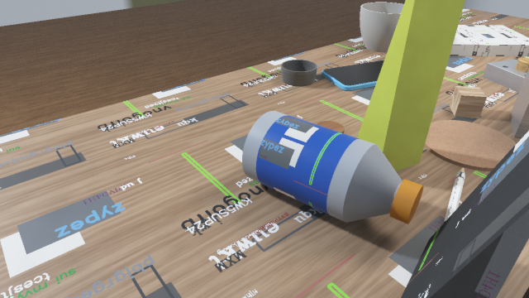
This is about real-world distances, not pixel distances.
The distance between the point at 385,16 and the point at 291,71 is 22 centimeters.
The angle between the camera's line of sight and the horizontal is 33 degrees.
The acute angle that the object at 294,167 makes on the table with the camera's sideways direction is 36 degrees.
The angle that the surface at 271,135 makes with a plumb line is 55 degrees.
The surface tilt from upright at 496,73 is 0 degrees.
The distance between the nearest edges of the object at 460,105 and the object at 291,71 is 18 centimeters.
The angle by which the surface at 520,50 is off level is 89 degrees.
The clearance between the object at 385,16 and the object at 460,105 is 20 centimeters.
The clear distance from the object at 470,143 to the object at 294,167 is 10 centimeters.
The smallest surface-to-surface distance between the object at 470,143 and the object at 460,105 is 2 centimeters.
